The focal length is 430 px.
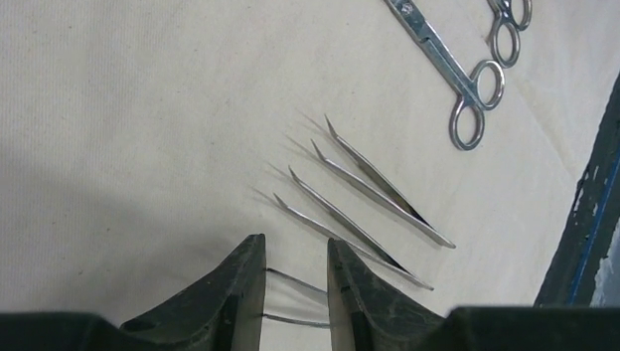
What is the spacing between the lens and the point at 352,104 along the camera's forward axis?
0.185 metres

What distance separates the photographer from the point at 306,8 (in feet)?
0.543

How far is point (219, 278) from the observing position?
10.2 cm

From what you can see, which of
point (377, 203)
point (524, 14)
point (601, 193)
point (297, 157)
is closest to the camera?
point (297, 157)

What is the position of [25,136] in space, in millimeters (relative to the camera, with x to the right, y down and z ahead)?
(-77, -10, 114)

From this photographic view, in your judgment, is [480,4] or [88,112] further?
[480,4]

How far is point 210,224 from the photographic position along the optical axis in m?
0.150

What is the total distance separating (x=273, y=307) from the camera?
17.0cm

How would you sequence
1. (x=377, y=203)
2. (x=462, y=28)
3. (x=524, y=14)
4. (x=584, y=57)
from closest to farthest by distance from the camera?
(x=377, y=203)
(x=462, y=28)
(x=524, y=14)
(x=584, y=57)

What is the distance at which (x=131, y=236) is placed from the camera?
0.133m

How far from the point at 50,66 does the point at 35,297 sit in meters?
0.065

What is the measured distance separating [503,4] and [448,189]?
0.356 feet

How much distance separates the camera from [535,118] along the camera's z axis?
0.283 meters

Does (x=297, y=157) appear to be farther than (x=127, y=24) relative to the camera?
Yes

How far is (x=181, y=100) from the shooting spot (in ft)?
0.458

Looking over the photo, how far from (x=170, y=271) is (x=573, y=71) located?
30.7 cm

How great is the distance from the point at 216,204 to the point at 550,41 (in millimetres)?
252

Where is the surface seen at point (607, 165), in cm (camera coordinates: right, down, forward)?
(25.7, -0.8, 37.3)

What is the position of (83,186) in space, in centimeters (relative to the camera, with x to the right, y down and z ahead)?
(-6.6, 0.3, 12.4)

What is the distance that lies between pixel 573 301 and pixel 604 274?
67 mm

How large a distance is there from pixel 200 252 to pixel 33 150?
0.197ft

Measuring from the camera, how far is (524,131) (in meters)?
0.277

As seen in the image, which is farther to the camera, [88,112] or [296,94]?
[296,94]
